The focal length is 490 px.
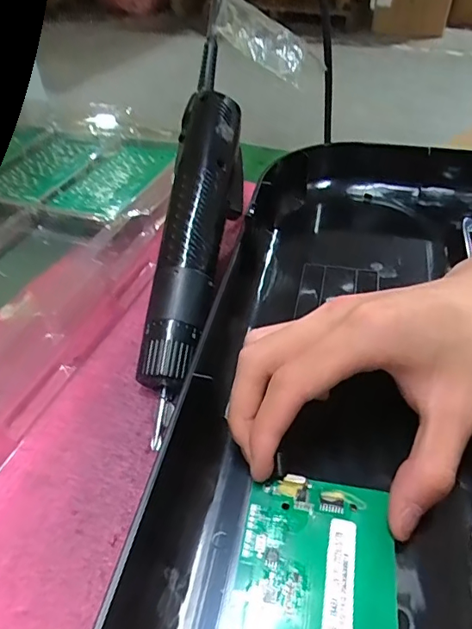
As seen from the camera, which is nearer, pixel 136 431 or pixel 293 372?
pixel 293 372

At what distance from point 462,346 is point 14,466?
0.21 metres

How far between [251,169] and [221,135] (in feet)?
0.57

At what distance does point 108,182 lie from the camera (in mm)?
369

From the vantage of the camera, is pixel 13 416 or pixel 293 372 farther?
pixel 13 416

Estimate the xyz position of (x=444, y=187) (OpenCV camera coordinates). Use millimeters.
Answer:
(160, -98, 375)

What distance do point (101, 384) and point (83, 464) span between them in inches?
1.95

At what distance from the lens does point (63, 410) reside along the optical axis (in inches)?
10.27

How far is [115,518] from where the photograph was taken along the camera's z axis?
0.22 metres

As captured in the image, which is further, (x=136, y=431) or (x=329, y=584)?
(x=136, y=431)

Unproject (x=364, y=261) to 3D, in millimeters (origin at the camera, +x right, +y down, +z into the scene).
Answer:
(103, -42, 391)

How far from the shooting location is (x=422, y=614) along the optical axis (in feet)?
0.62

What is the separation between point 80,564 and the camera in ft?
0.67

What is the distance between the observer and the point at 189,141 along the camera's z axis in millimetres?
304

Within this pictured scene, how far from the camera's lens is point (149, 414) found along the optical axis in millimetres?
259

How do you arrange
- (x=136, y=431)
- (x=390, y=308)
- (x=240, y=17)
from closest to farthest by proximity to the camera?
1. (x=390, y=308)
2. (x=136, y=431)
3. (x=240, y=17)

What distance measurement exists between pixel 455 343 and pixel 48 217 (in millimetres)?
271

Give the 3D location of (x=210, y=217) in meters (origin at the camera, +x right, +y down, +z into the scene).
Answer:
(-0.015, -0.057, 0.288)

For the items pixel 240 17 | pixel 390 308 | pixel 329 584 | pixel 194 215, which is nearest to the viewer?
pixel 329 584

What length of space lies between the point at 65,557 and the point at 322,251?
0.925 feet

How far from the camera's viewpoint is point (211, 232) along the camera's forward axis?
286 mm

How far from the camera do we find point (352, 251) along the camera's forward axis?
0.39 m

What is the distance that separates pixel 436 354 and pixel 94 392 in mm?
177
